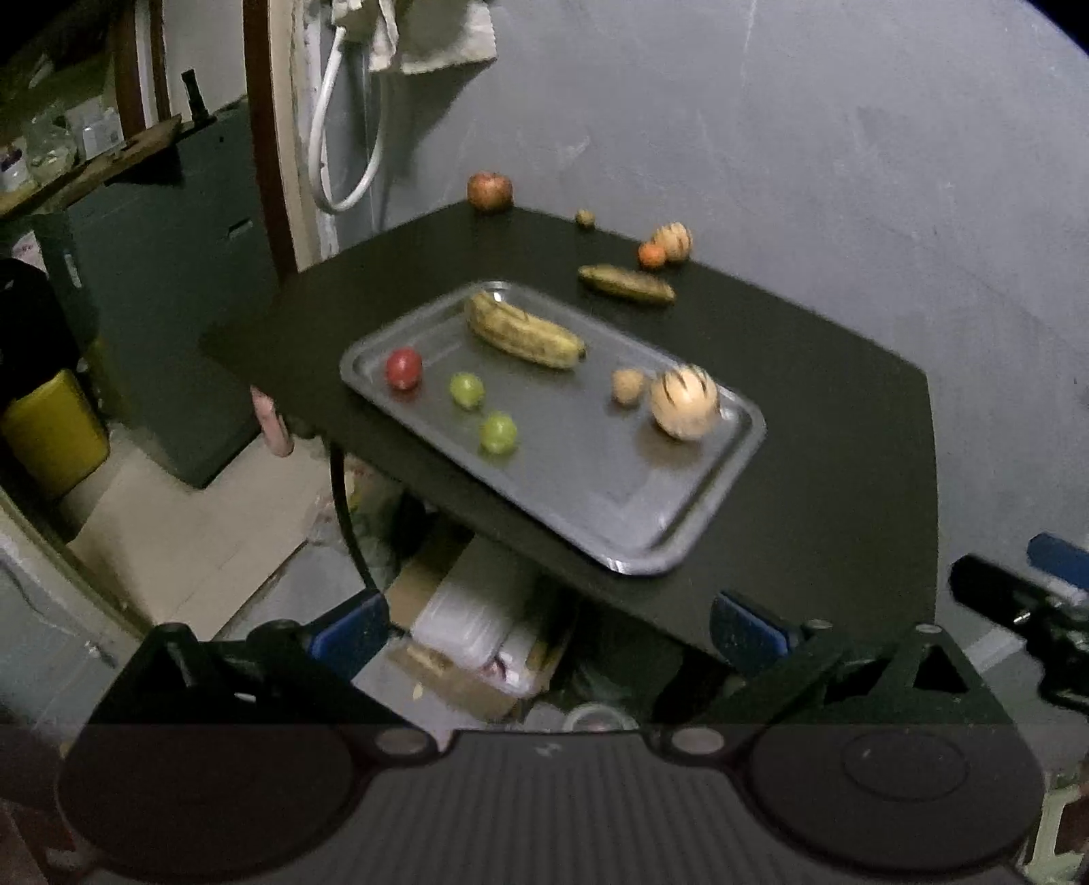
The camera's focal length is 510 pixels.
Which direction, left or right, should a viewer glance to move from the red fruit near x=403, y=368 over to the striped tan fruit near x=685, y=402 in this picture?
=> right
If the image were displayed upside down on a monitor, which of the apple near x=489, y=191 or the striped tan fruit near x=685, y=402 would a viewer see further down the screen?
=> the apple
